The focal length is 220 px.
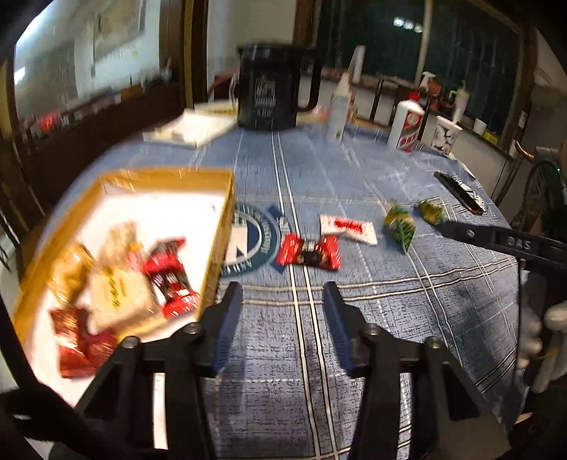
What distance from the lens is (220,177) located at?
0.857ft

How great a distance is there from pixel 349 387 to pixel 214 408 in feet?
0.34

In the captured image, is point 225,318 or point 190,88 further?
point 190,88

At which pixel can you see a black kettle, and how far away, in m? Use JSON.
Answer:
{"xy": [273, 88], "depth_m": 0.407}

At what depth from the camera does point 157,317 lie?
149 millimetres

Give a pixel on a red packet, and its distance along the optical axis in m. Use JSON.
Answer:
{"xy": [308, 251], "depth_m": 0.214}

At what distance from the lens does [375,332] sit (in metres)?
0.07

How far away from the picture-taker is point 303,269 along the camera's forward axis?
215mm

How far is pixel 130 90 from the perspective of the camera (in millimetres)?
884

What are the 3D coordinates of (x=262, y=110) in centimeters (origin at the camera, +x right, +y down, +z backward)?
(-4.4, -28.0, -44.0)

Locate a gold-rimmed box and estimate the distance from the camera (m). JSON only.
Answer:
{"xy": [220, 219], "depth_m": 0.195}

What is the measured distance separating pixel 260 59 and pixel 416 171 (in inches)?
17.26

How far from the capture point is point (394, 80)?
1018 mm

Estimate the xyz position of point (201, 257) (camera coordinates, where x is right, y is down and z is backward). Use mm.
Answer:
(-81, 25, -211)

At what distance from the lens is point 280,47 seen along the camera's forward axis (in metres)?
0.35

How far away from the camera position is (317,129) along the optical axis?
0.52m

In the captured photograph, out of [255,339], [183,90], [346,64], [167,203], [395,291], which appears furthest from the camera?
[183,90]

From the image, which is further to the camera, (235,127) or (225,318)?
(235,127)

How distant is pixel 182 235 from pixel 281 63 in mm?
425

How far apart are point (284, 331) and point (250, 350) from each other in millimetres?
33
